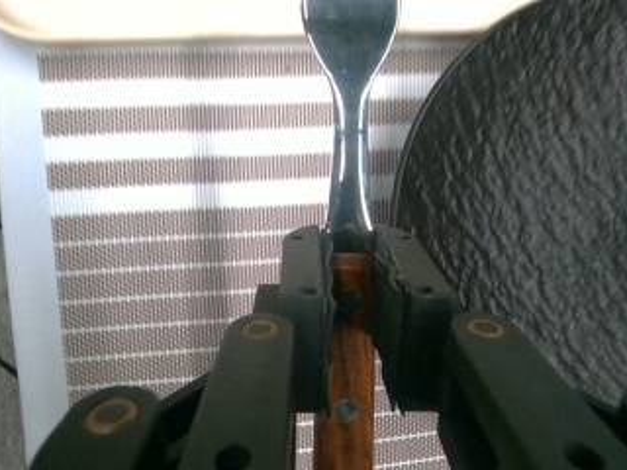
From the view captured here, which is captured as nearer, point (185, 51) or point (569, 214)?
point (185, 51)

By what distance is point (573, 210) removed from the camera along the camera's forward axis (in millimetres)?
201

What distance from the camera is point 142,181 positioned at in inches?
7.11

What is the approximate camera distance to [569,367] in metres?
0.205

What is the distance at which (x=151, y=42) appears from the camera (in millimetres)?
177

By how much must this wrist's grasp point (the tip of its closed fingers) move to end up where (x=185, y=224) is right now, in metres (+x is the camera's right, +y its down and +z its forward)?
(-0.063, -0.013, 0.072)

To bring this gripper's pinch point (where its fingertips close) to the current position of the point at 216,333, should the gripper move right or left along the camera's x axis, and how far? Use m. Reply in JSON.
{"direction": "left", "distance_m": 0.051}

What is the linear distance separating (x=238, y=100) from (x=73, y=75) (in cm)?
6.8

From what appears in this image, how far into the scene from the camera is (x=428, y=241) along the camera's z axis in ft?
0.606

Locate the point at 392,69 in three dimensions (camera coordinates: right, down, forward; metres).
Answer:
(0.036, -0.075, 0.194)

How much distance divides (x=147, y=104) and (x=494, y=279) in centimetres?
17.2

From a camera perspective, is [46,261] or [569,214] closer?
[46,261]

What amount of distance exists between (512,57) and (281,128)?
0.337 feet

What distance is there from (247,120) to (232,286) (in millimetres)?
74

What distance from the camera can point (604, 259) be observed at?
20.5 centimetres

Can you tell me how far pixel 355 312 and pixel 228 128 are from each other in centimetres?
12.2

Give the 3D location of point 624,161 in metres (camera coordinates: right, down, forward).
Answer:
(0.147, -0.035, 0.202)

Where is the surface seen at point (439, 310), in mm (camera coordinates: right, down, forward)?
(22, 13, 75)

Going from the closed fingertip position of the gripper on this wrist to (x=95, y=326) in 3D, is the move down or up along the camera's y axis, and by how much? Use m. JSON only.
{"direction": "down", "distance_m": 0.031}

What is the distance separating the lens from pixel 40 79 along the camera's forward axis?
6.82 inches

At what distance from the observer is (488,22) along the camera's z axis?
19.5cm

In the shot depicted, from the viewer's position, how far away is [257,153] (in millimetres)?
187

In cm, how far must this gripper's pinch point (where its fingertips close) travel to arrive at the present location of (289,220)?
8.3

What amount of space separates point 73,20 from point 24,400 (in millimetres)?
164
